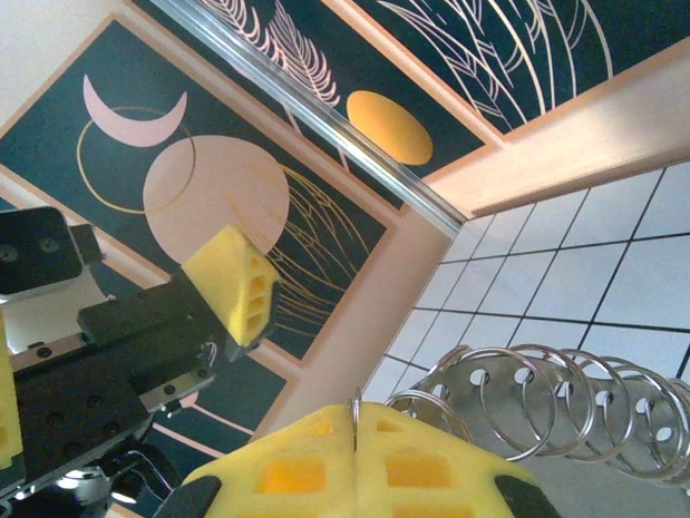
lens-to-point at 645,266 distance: 414 mm.
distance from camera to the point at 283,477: 71 mm.
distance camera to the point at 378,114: 758 mm.
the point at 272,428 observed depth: 785 mm.
